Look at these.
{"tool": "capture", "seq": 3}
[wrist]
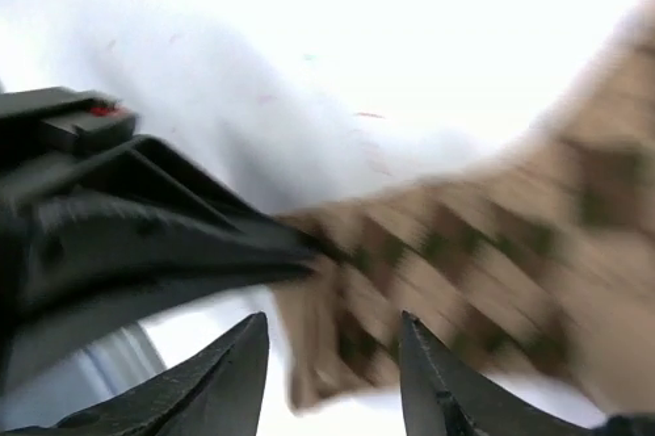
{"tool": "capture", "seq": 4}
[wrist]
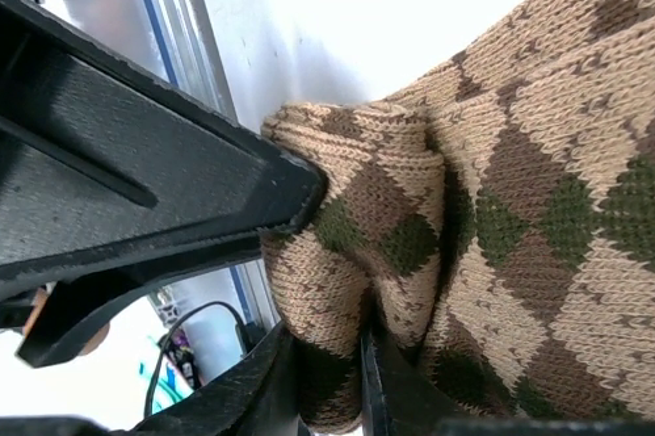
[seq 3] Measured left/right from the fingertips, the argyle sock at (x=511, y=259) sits 0.06 meters to the right.
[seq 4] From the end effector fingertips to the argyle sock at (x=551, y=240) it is 0.08 meters.
